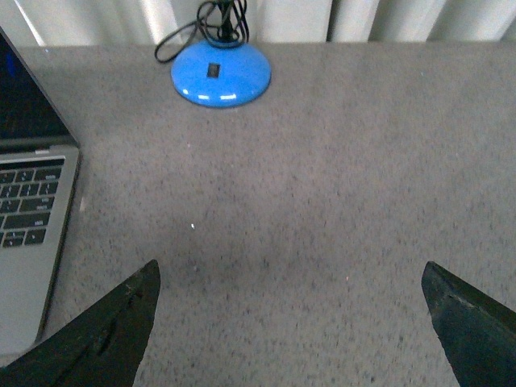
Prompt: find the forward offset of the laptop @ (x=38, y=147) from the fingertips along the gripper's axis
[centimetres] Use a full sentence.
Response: Counting only the direction the gripper points, the laptop @ (x=38, y=147) is ahead of the jaw tips by 25.6 centimetres.

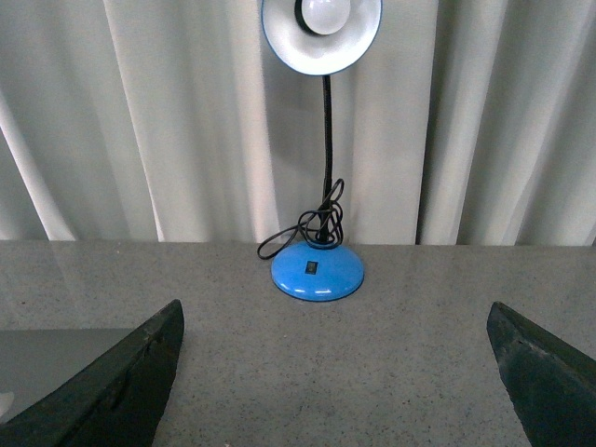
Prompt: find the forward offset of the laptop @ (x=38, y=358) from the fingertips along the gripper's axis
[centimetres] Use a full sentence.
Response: Counting only the direction the gripper points, the laptop @ (x=38, y=358) is ahead of the jaw tips by 20.3 centimetres.

